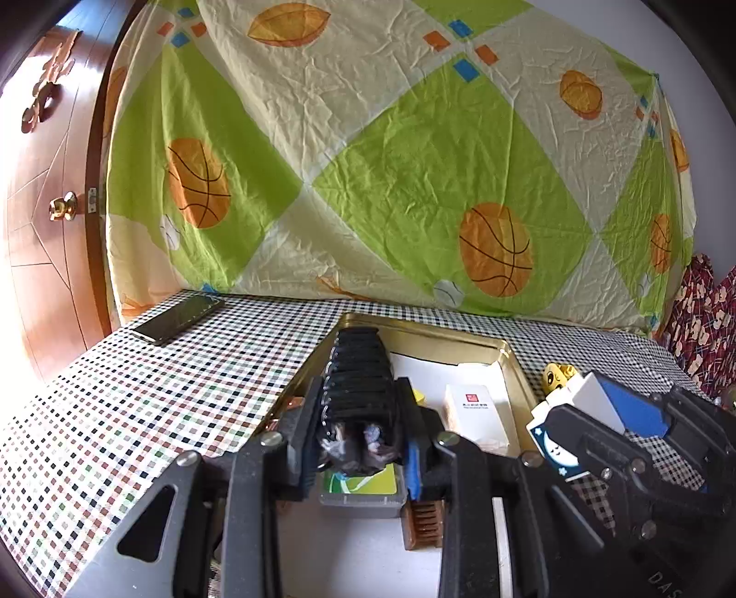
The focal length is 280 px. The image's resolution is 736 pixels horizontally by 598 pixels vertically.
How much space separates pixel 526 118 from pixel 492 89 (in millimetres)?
76

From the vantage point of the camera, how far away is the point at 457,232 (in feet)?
1.361

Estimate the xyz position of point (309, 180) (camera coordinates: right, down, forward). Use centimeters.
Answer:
(-7.9, -20.9, 40.0)

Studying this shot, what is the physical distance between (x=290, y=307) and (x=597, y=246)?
2.014ft

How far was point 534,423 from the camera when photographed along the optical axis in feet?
0.349

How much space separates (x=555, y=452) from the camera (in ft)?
0.313

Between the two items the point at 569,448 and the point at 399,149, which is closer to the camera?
the point at 569,448

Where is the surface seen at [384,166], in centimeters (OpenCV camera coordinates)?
(3.7, -22.0, 37.6)

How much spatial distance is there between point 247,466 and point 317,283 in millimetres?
423

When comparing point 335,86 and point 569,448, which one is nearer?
point 569,448

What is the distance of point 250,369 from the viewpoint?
28.9 cm

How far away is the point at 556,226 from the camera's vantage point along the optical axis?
401 mm

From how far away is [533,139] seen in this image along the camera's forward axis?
13.52 inches

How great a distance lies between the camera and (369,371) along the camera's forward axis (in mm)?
110

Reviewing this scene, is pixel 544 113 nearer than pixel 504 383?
No

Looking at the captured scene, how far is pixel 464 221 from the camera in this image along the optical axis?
40.7 centimetres

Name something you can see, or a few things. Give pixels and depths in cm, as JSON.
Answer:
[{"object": "gold metal tray", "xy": [513, 364], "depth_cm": 25.9}, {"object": "black ribbed bar", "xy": [359, 373], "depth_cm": 10.9}, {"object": "white box", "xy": [476, 414], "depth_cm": 20.9}, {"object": "glossy phone", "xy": [180, 318], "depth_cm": 36.3}, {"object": "green card", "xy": [364, 488], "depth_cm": 14.1}, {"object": "brown comb", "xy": [423, 525], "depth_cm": 12.9}]

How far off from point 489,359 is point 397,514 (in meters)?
0.223
